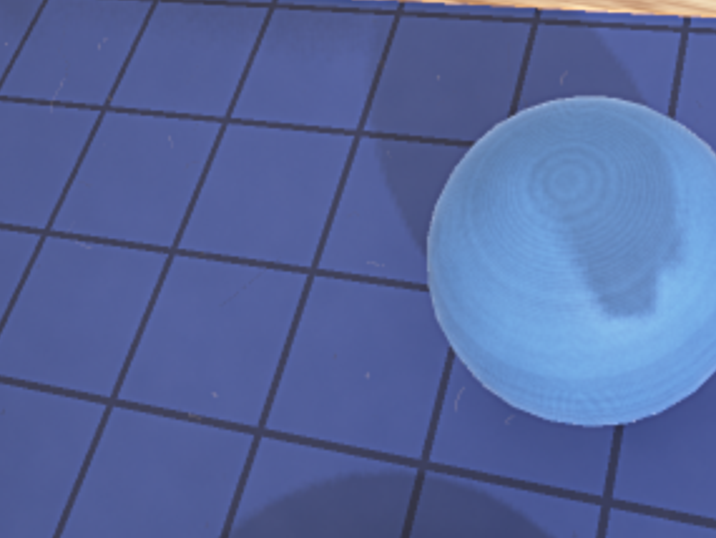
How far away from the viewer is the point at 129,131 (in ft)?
0.97

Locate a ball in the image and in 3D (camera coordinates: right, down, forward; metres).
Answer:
[591,260], at (0.040, -0.002, 0.164)

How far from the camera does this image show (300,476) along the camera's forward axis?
234 mm

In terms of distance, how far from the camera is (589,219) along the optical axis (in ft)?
0.54

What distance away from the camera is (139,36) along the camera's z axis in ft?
1.02

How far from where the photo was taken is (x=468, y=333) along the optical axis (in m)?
0.18

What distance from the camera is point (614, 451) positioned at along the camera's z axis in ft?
0.70

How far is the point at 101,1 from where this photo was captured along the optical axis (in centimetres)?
32.3
